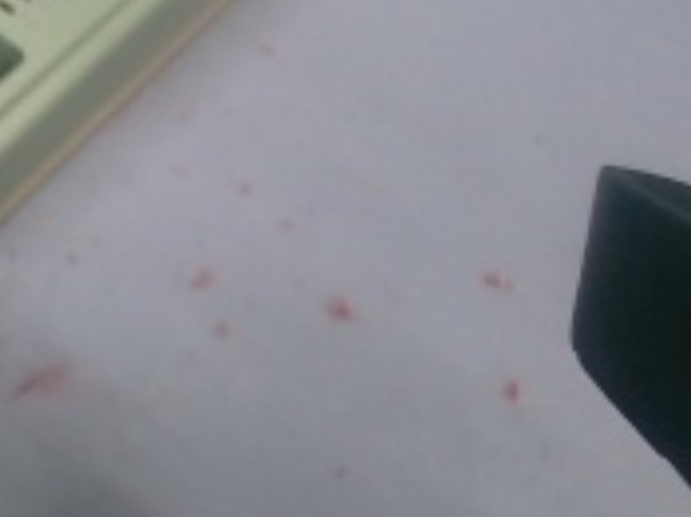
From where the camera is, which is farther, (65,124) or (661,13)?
(661,13)

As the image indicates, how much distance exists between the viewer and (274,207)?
17.8 centimetres

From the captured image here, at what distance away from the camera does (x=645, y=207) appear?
9.4cm

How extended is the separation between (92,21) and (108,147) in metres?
0.027

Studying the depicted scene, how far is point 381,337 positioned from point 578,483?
0.045 meters

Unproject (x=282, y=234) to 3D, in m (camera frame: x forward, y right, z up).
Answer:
(0.175, -0.013, 0.005)

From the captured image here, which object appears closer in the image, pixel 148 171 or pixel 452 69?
pixel 148 171

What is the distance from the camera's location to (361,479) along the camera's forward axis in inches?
5.96

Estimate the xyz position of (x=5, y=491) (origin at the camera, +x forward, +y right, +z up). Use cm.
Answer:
(12.3, -5.0, -3.5)

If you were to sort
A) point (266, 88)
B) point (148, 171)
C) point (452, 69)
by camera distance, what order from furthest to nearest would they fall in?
point (452, 69)
point (266, 88)
point (148, 171)

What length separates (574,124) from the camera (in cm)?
24.2

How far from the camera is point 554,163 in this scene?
228 mm

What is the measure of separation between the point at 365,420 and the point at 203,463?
0.107 feet

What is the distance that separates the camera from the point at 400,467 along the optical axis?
0.156 m

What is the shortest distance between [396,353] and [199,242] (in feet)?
0.142

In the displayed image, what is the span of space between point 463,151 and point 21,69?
11.3cm

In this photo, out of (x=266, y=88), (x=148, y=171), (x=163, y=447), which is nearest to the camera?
(x=163, y=447)

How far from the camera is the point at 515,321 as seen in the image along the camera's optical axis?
18.9 centimetres

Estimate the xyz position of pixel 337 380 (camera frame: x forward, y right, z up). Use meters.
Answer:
(0.161, -0.002, -0.022)

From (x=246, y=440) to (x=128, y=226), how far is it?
1.80 inches

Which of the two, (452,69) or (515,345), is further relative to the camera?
(452,69)

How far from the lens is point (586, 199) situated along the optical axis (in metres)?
0.224

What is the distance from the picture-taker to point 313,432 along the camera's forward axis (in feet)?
0.500
